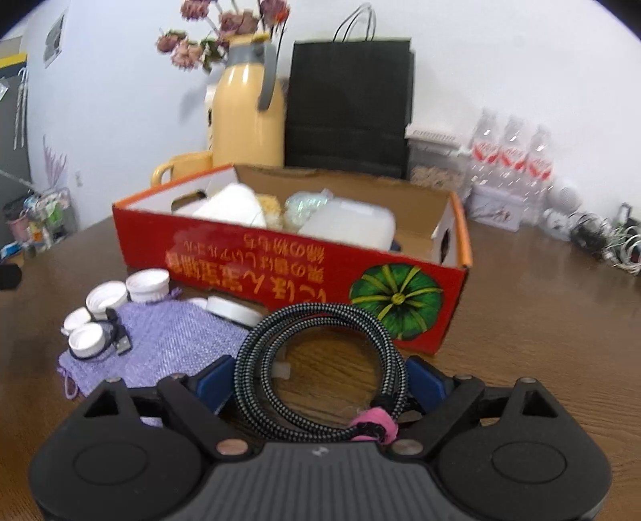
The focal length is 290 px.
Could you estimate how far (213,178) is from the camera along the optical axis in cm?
38.5

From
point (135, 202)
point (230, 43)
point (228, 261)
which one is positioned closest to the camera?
point (228, 261)

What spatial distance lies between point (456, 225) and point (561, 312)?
0.548 feet

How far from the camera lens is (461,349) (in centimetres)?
20.3

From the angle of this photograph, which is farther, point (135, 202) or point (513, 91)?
point (513, 91)

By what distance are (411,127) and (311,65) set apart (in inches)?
10.05

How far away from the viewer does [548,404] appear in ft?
0.21

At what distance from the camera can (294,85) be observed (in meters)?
0.52

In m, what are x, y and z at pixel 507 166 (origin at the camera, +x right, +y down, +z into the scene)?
(0.376, -0.248, 0.476)

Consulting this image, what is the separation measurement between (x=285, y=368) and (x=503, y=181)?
56.9cm

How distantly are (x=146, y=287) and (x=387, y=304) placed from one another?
0.622 feet

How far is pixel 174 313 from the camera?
181mm

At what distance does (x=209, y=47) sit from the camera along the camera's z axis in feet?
1.58

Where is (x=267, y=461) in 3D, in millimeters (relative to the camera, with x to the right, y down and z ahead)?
(-10, 34, 51)

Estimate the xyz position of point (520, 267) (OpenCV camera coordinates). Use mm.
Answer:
(266, -29, 332)

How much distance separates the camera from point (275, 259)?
0.648 ft

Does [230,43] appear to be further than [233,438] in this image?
Yes

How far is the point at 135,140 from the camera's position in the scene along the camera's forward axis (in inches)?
34.25

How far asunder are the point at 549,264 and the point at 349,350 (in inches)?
14.57

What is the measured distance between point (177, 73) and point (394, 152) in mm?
757

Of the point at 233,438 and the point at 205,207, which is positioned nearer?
the point at 233,438

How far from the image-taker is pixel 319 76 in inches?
19.23

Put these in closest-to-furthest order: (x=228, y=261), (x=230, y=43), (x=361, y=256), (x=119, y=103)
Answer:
(x=361, y=256), (x=228, y=261), (x=230, y=43), (x=119, y=103)
